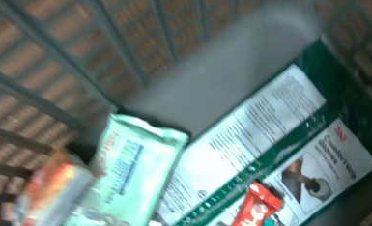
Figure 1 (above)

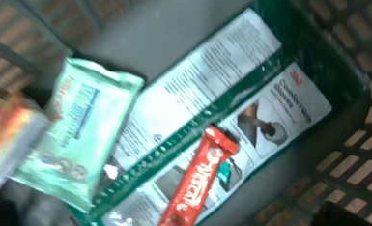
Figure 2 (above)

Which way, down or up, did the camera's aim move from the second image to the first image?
up
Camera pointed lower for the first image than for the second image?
no
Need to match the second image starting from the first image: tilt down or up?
down
